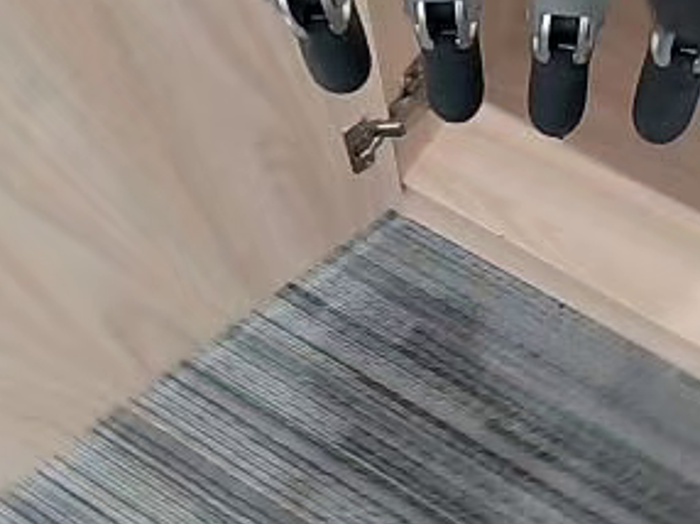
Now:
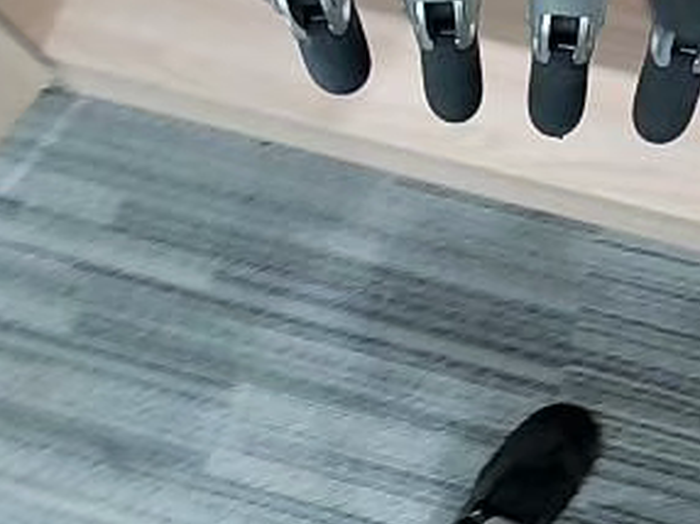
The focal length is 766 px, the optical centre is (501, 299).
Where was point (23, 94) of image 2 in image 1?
[375, 212]
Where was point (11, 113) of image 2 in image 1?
[357, 226]
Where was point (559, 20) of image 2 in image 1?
on the gripper
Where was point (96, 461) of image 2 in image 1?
out of view
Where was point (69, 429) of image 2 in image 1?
out of view
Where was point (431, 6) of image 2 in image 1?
on the gripper
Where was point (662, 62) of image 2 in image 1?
on the gripper
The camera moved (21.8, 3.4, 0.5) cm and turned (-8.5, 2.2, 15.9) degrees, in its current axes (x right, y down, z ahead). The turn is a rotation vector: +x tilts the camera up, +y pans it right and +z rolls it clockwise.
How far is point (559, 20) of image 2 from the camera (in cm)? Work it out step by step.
Same point in image 1: it moves with the camera, so can't triangulate
Depth ≈ 16.6 cm
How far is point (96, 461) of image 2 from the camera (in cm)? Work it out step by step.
Same point in image 1: out of view, so can't triangulate
Depth ≈ 60.0 cm
